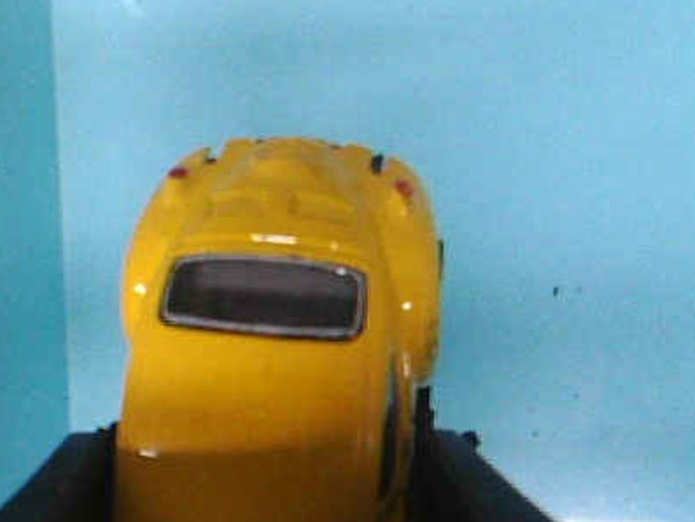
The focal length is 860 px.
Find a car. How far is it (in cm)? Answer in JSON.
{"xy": [284, 277], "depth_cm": 10.7}
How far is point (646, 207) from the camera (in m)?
0.258
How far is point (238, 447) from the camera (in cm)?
10.3
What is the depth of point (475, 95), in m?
0.269
